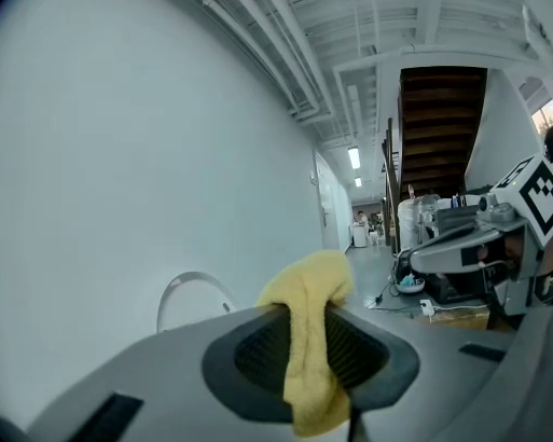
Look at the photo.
**Question:** Check which of the cloth at column 305, row 348 and the spot at pixel column 198, row 230 is farther from the camera.
**Answer:** The spot at pixel column 198, row 230

**Question:** Tell me how far into the scene the spot at pixel column 393, row 139 sits, measured from the camera.
**Answer:** Approximately 84.3 in

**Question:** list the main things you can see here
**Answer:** yellow cloth, gripper, staircase, ceiling pipes, white wall

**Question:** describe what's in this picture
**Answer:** a yellow cloth hangs in front of the camera in a white-walled hallway, with a staircase and some cluttered equipment on the right.

**Question:** Looking at this photo, what's the depth of the spot at pixel column 327, row 139?
**Answer:** Approximately 99.8 in

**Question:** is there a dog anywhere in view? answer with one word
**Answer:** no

**Question:** Camera distance of the spot at pixel column 379, row 88?
**Answer:** Approximately 51.1 in

